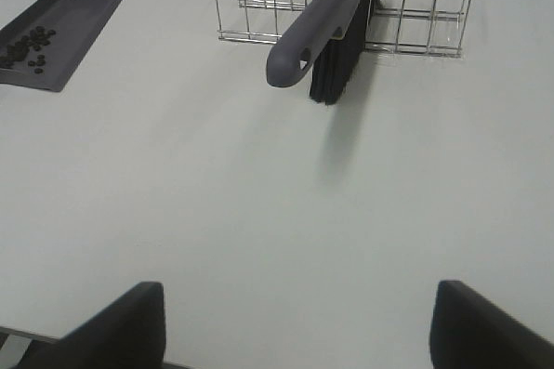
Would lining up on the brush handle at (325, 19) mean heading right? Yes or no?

yes

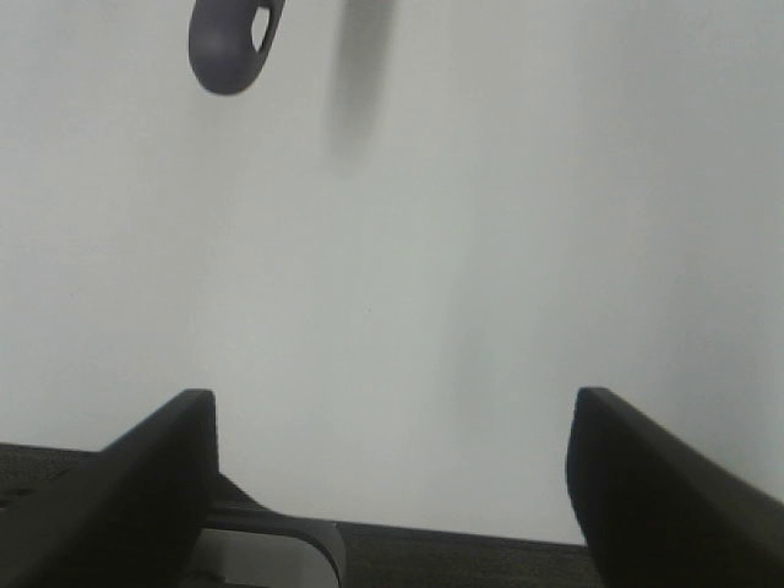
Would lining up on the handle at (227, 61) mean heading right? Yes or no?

no

